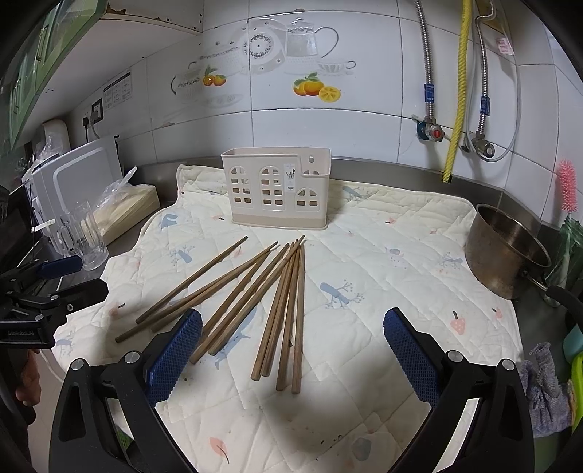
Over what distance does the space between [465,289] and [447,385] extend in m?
0.313

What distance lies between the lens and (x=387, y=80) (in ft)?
1.108

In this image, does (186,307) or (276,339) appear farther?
(186,307)

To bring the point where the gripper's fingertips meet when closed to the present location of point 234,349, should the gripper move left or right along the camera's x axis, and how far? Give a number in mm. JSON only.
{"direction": "left", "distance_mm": 61}

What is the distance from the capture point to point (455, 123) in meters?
0.331

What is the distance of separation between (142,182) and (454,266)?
2.776 feet

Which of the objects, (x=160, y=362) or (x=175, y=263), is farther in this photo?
(x=175, y=263)

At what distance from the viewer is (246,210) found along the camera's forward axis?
16.74 inches

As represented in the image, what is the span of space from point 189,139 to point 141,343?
512 mm

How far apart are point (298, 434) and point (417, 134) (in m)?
0.545

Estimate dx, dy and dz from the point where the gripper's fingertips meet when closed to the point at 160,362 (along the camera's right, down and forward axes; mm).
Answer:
(-49, 6, -64)

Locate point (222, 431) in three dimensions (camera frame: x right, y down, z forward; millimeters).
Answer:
(-60, 164, 143)

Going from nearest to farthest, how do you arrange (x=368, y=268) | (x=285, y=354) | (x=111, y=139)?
(x=285, y=354), (x=368, y=268), (x=111, y=139)

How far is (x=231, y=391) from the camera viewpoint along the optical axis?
0.586 feet

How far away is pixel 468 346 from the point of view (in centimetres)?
19.0

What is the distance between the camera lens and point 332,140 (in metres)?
0.446

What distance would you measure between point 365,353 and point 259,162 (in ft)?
1.065

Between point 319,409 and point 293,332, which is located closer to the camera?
point 319,409

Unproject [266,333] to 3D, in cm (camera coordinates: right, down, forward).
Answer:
(-2.6, 9.4, 23.1)

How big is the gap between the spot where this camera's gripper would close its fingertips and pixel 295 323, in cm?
13.3

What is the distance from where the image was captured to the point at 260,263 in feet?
1.115

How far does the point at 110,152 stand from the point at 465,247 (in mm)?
934

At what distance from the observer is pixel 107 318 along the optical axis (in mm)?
234

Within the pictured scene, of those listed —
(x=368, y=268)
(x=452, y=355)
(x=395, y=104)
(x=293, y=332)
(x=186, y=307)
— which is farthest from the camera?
(x=395, y=104)

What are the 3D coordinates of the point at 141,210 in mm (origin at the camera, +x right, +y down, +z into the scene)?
(-401, -101, 501)

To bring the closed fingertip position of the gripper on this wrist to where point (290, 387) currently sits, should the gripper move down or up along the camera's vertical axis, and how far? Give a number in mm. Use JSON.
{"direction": "down", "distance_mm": 97}

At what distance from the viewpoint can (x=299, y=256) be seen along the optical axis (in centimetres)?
34.8
